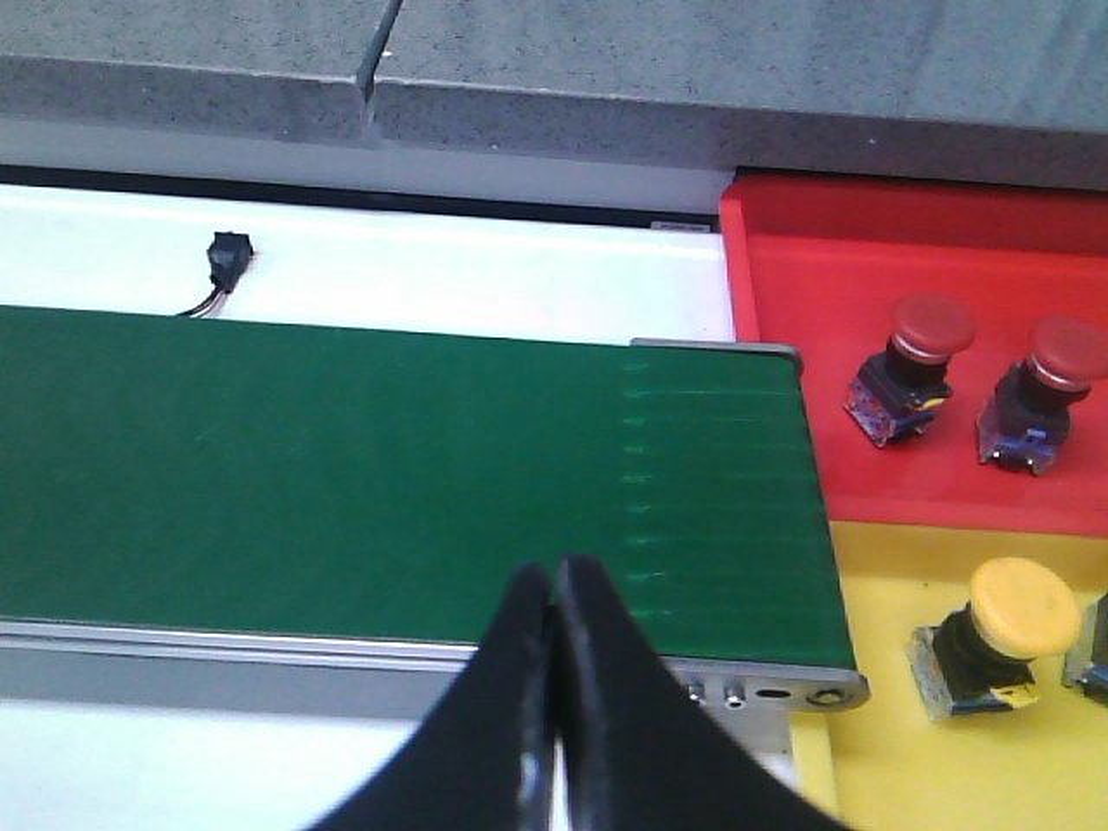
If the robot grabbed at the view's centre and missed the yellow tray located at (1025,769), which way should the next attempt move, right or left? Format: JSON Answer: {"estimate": "right"}
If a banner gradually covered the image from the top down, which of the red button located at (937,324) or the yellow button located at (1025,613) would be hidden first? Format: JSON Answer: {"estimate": "the red button"}
